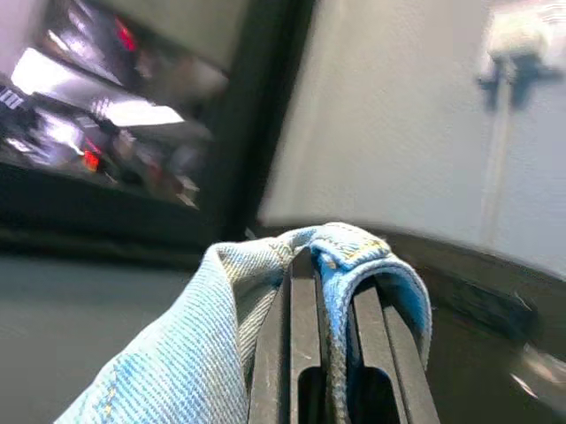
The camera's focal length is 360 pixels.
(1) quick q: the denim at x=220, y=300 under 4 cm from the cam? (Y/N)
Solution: N
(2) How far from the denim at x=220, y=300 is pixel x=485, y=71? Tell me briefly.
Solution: Straight-line distance, pixel x=485, y=71 to the denim at x=220, y=300: 49.8 cm.
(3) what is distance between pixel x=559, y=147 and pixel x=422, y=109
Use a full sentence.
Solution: Taking depth into account, pixel x=559, y=147 and pixel x=422, y=109 are 18.8 cm apart.
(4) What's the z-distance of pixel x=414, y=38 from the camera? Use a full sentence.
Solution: The distance from the camera to pixel x=414, y=38 is 56.1 cm.
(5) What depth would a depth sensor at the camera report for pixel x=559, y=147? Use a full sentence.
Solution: Pixel x=559, y=147 is at a depth of 37.9 cm.
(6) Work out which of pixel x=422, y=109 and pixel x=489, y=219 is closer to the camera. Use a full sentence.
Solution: Of pixel x=422, y=109 and pixel x=489, y=219, the lower depth value goes to pixel x=489, y=219.
